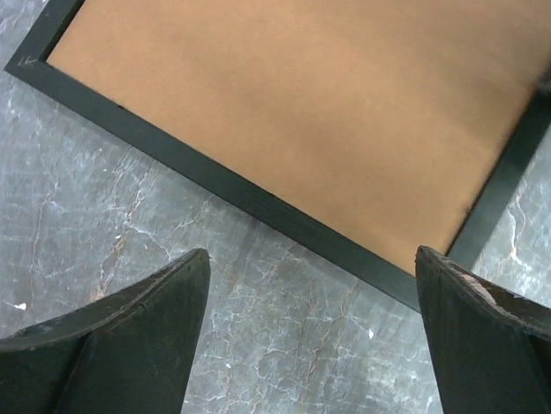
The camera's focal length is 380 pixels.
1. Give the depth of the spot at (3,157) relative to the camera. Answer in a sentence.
That's 307 mm.
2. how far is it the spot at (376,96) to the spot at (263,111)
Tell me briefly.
Approximately 84 mm.
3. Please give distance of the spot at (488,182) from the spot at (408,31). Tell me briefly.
Approximately 126 mm.
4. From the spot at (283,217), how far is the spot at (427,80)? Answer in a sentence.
The distance is about 146 mm.
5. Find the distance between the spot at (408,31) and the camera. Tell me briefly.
275 mm.
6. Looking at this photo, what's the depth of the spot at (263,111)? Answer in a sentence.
It's roughly 285 mm from the lens.
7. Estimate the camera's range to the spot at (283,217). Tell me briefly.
Somewhere near 279 mm.
